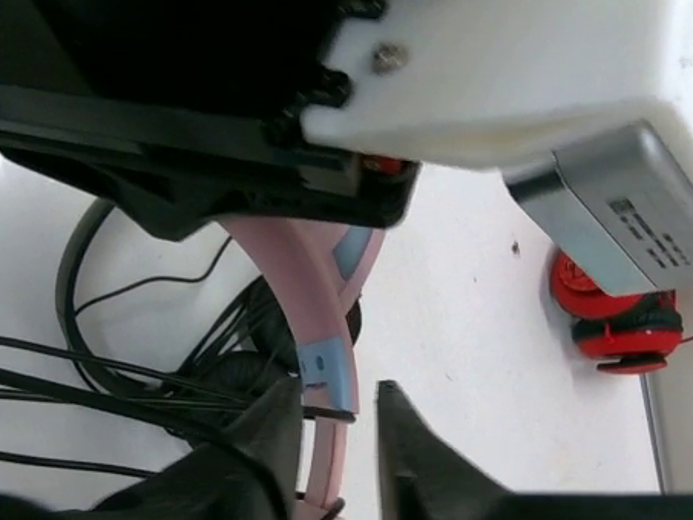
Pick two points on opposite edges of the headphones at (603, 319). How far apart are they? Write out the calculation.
Physical size ≈ 10.9 cm
Endpoints: (558, 303), (678, 346)
Apparent size = √((678 - 558)² + (346 - 303)²) = 127 px
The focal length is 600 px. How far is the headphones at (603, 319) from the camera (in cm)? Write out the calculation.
Depth = focal length · physical size / apparent size = 600 · 10.9 / 127 = 51.5 cm
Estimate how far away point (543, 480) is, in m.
0.550
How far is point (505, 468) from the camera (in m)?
0.520
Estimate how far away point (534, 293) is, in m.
0.534
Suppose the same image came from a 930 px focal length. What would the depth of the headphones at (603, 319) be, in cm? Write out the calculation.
Depth = focal length · physical size / apparent size = 930 · 10.9 / 127 = 79.8 cm
